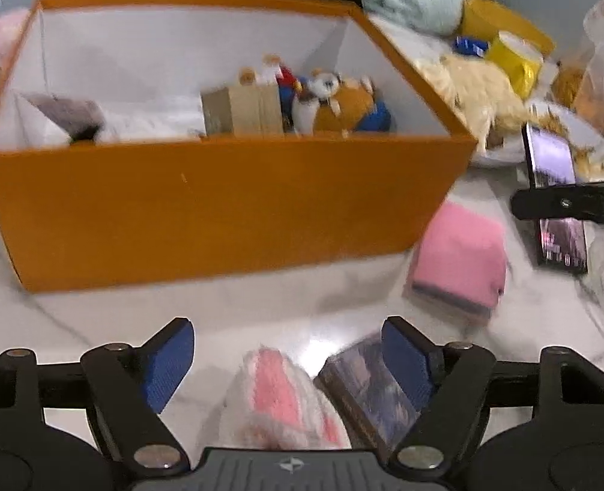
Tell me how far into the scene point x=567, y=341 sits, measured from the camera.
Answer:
~13.5 in
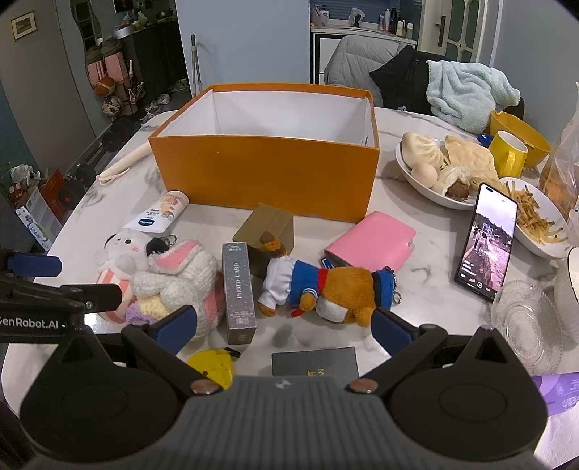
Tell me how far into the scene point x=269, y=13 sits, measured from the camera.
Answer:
~52.0 in
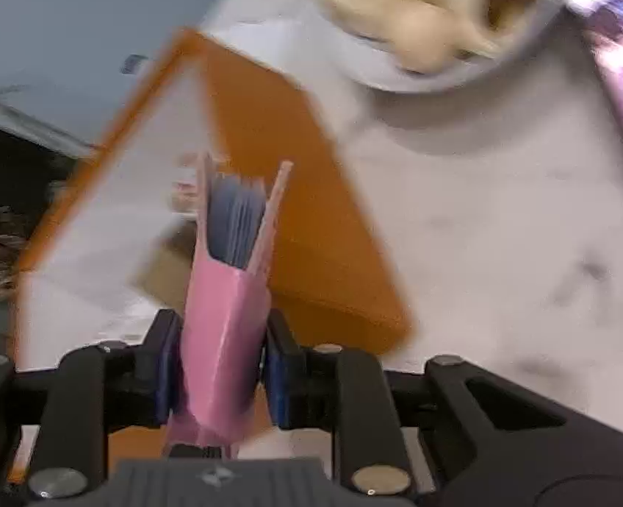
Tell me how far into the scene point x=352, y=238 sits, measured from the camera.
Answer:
~12.0 in
